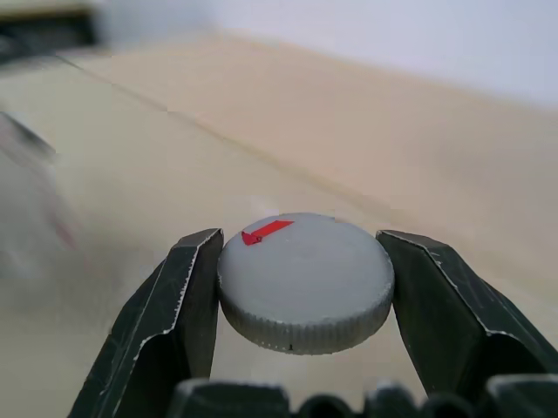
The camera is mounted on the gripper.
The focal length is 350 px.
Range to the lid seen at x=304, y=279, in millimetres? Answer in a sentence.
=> The z-distance from the camera to the lid seen at x=304, y=279 is 83 mm.
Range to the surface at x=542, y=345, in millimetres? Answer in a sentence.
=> The z-distance from the camera to the surface at x=542, y=345 is 57 mm.
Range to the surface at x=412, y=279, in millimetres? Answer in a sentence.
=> The z-distance from the camera to the surface at x=412, y=279 is 80 mm.
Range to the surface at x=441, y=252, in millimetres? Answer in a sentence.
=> The z-distance from the camera to the surface at x=441, y=252 is 74 mm.
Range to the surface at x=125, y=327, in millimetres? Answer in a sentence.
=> The z-distance from the camera to the surface at x=125, y=327 is 61 mm.
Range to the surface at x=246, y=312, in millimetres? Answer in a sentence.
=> The z-distance from the camera to the surface at x=246, y=312 is 75 mm.
